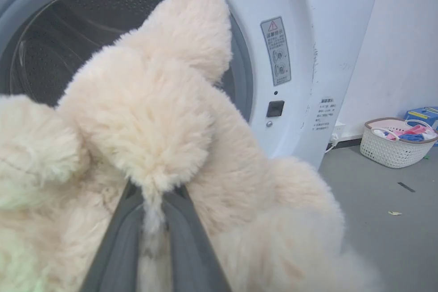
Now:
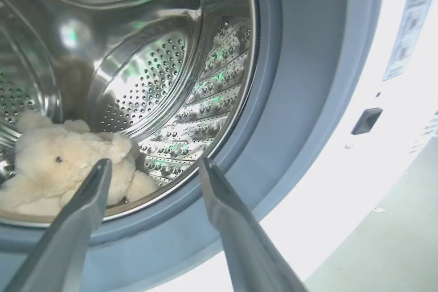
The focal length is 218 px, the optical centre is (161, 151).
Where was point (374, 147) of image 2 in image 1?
[290, 125]
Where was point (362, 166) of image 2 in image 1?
[287, 138]
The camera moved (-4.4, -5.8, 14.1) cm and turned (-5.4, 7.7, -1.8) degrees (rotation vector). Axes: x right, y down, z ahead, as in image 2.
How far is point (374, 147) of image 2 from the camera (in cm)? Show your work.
Same point in image 1: (290, 125)
Lens distortion: too large to triangulate
Depth by eye ≈ 18.2 cm
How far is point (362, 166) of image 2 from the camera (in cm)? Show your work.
Same point in image 1: (287, 138)
Lens distortion: too large to triangulate
Depth by eye ≈ 19.3 cm
